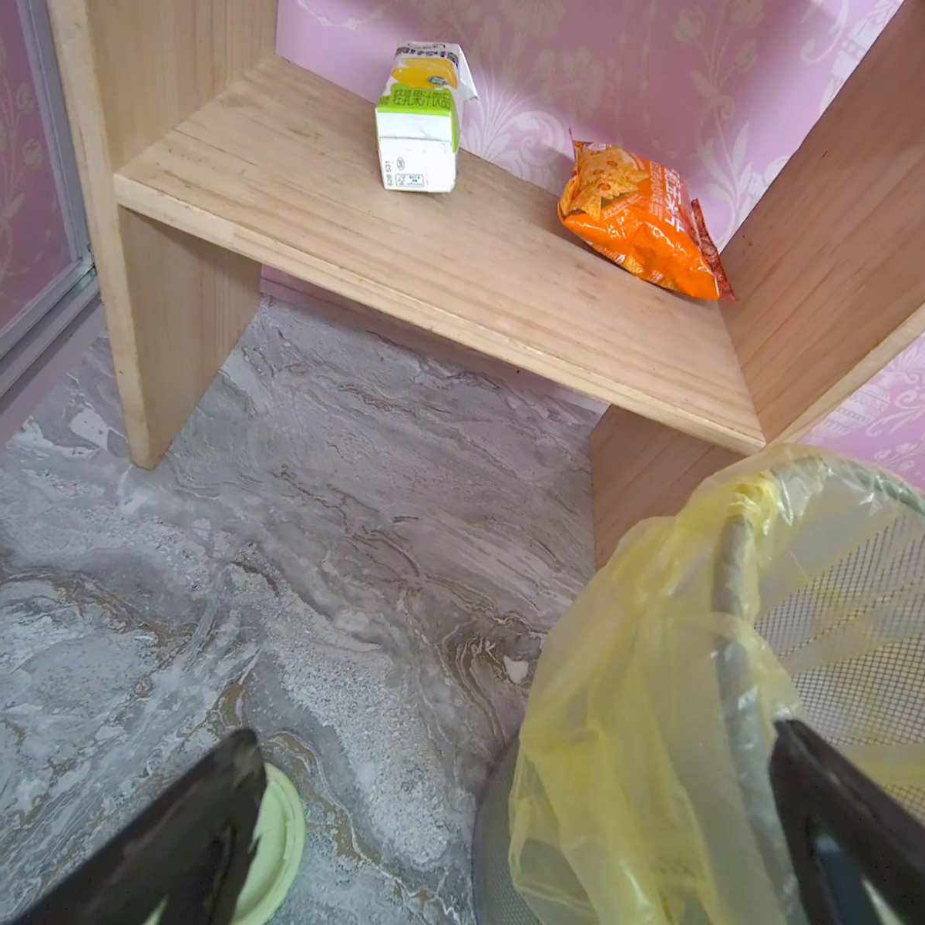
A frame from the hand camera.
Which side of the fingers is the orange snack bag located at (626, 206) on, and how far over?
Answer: Best guess: 7.3cm right.
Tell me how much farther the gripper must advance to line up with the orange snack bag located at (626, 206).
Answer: About 32.5cm, forward only.
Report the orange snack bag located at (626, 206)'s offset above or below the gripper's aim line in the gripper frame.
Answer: Around 6.9cm up, I think.
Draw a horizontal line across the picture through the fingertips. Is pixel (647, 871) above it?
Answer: No.
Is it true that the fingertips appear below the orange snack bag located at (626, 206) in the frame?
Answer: Yes.
